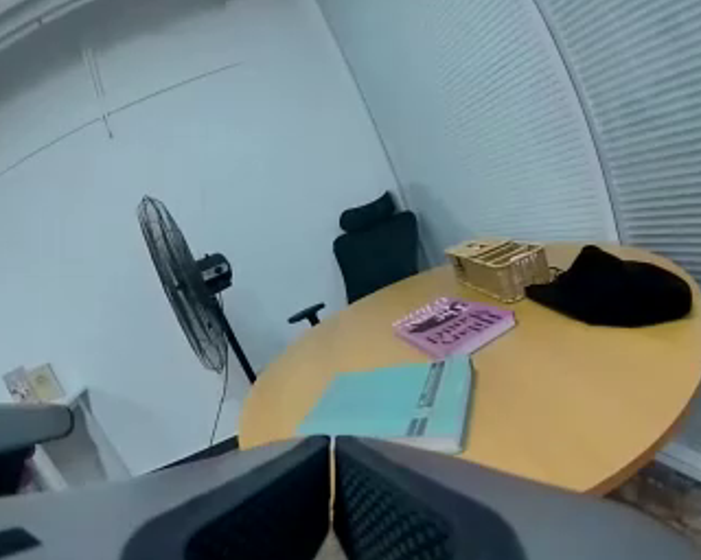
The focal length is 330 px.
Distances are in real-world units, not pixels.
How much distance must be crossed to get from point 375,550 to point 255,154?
6.101 ft

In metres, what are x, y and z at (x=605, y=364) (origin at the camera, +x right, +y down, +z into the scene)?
(0.340, 0.116, 0.378)

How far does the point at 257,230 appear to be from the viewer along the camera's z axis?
1738 mm

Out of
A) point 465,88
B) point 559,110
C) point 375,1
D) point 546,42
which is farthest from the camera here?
point 375,1

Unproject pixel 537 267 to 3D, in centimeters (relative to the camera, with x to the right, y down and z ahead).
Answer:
(40.2, -2.3, 66.1)

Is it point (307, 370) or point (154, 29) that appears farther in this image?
point (154, 29)

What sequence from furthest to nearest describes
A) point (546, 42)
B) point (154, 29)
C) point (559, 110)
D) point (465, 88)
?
1. point (154, 29)
2. point (465, 88)
3. point (559, 110)
4. point (546, 42)

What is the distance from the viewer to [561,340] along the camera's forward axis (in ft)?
1.560

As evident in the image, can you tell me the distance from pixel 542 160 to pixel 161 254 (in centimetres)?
130.6

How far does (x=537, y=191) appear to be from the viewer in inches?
36.46

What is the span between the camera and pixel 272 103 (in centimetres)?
168.0

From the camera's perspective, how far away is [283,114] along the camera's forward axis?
169.8 centimetres

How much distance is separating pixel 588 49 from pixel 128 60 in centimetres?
215.6

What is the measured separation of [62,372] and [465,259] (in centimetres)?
211.3

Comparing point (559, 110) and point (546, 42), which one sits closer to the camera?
point (546, 42)

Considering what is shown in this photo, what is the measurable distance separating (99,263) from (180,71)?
1167 mm

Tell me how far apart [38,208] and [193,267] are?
120.9cm

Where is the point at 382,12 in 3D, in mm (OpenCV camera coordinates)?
(139, -1115, 1140)

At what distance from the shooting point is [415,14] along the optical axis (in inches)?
39.21

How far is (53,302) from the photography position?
145.9cm

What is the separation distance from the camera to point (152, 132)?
60.71 inches

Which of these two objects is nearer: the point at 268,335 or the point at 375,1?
the point at 375,1

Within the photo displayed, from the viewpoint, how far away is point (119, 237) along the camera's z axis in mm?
1544
